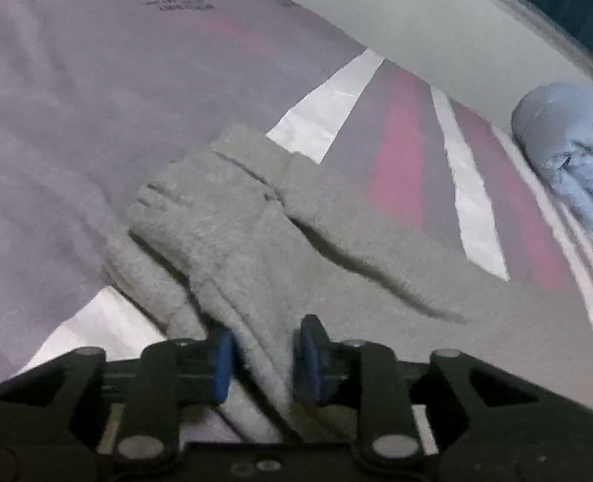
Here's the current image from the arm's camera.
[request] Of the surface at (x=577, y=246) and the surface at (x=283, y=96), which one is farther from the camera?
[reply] the surface at (x=577, y=246)
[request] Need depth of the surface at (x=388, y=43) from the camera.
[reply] approx. 1.542 m
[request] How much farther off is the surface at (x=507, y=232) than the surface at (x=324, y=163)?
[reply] approx. 0.088 m
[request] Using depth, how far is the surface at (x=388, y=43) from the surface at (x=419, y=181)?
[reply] approx. 1.319 m
